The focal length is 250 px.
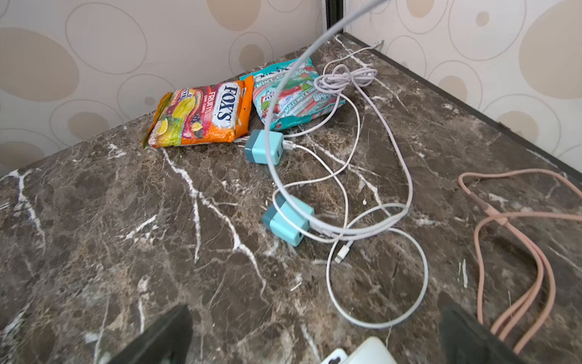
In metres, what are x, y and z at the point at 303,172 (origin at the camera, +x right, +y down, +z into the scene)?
(0.019, -0.012, 0.336)

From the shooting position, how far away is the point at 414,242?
0.255 meters

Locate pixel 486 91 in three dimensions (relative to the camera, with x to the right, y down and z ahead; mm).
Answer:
(300, -129, 352)

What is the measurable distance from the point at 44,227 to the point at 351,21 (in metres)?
0.608

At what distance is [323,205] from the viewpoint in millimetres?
302

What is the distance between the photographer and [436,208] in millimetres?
274

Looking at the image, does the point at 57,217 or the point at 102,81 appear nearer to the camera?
the point at 57,217

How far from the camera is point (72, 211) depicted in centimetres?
36.5

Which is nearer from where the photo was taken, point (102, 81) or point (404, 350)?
point (404, 350)

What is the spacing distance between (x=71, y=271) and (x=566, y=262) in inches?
20.54

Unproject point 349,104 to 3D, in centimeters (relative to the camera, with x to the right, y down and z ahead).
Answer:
(9.8, -12.0, 40.2)

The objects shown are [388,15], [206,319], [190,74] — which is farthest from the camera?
[190,74]

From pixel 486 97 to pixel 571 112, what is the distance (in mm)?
102

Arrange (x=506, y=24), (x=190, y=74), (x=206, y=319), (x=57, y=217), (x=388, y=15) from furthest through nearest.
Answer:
(x=190, y=74), (x=388, y=15), (x=57, y=217), (x=506, y=24), (x=206, y=319)

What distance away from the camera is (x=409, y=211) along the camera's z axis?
278 millimetres

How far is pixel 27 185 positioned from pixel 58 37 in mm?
212

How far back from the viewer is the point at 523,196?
0.862 ft

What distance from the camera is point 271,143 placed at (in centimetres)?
34.0

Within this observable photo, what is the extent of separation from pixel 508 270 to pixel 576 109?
8.50 inches

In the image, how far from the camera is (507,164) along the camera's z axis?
0.948ft

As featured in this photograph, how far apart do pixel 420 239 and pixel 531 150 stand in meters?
0.206

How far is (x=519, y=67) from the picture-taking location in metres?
0.302
